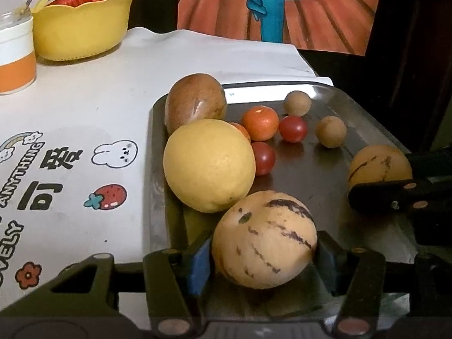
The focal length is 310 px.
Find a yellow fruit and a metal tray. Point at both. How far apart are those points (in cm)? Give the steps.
Yellow fruit: pixel (209, 165), depth ≈ 16.7 cm
Metal tray: pixel (310, 172), depth ≈ 23.5 cm
Offset across the image ≈ 6.6 cm
Depth offset = 23.5 - 16.7 = 6.8 cm
Total distance = sqrt(offset across the image^2 + depth offset^2) = sqrt(6.6^2 + 6.8^2) = 9.5 cm
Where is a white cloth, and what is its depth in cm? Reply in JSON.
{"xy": [82, 107], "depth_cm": 29.1}
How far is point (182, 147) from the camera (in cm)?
17.0
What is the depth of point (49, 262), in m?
0.140
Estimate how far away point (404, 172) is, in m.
0.181
